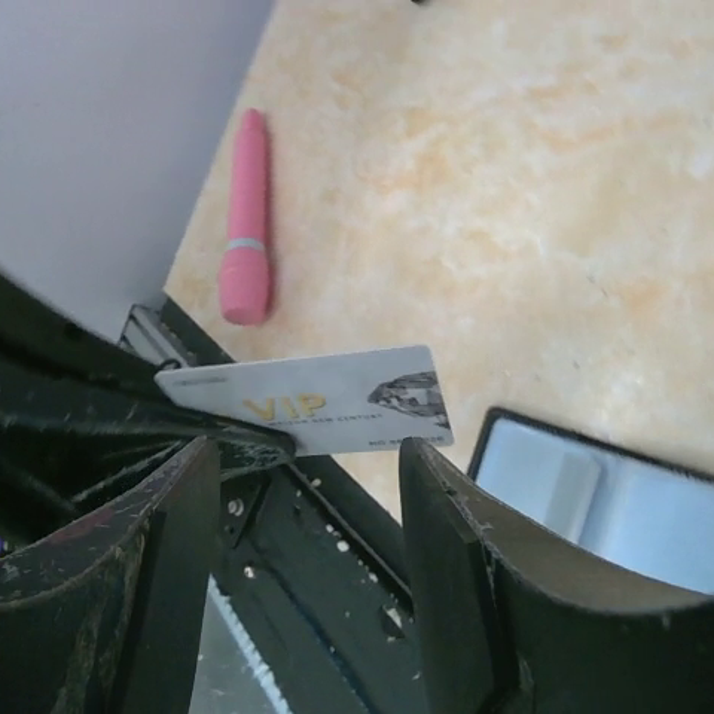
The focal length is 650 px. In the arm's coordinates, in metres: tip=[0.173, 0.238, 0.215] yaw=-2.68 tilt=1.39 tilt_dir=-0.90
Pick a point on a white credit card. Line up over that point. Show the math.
White credit card: at (359, 400)
Where the gripper would land: (671, 537)
Gap right in the image ≈ -0.023 m
Gap up in the image ≈ 0.028 m
Image right, in the arm's axes = (cos(yaw), sin(yaw)) = (cos(-2.68), sin(-2.68)) = (-0.895, -0.445)
Image up, in the arm's axes = (-sin(yaw), cos(yaw)) = (0.445, -0.895)
Move = gap right × image right + gap up × image up = -0.023 × (-0.895, -0.445) + 0.028 × (0.445, -0.895) = (0.033, -0.015) m
Goal = tip + move = (0.173, 0.238) + (0.033, -0.015) = (0.206, 0.223) m
Distance to move = √(0.033² + (-0.015)²) = 0.036 m
Lined up before the move (within 0.02 m)? 0.036 ≥ 0.02, so no
